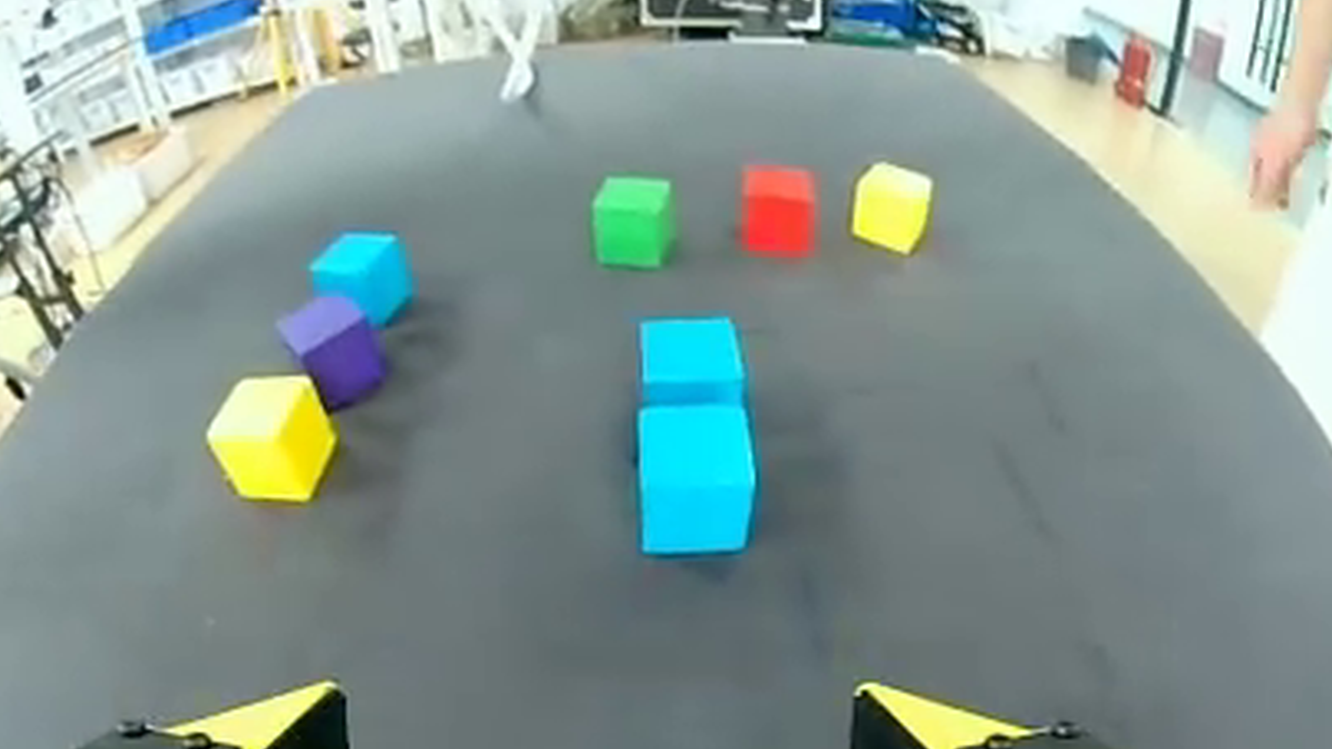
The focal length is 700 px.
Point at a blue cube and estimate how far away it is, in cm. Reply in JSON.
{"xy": [694, 443], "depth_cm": 18.7}
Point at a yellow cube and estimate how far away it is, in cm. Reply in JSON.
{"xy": [268, 433], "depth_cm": 20.0}
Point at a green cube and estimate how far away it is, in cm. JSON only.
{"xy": [637, 209], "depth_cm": 28.8}
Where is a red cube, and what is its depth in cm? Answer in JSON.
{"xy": [776, 193], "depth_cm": 29.5}
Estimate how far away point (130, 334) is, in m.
0.307
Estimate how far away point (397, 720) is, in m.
0.165
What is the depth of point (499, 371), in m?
0.260
